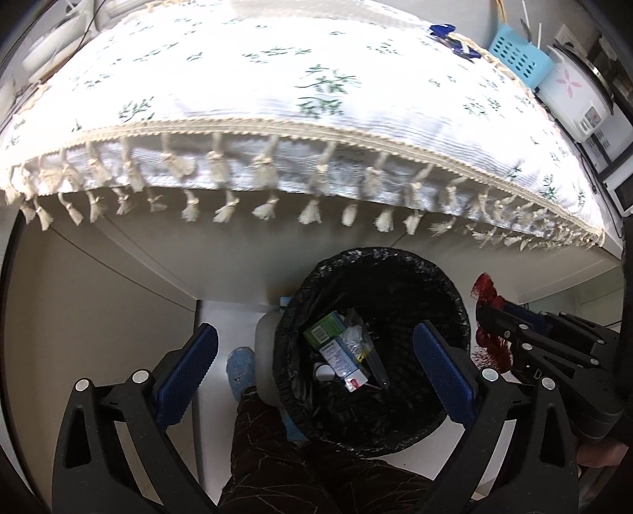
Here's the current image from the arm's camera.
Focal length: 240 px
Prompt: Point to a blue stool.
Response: can't see any blue stool

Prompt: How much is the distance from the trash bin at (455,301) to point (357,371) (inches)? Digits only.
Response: 9.0

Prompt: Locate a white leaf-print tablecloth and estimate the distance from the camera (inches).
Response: (237,79), 3.9 inches

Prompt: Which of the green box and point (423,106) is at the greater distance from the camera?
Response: green box

